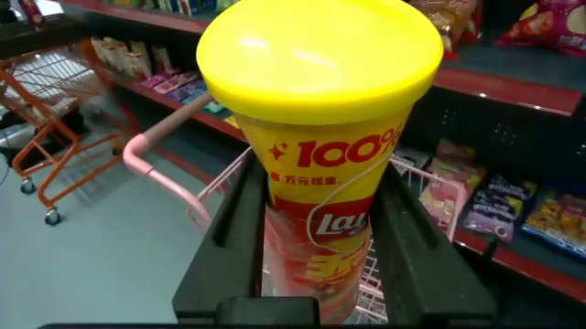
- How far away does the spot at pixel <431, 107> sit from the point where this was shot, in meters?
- Around 0.948 meters.
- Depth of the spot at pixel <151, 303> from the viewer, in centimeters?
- It's 129.5 centimeters away.
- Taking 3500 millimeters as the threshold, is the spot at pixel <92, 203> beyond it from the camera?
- No
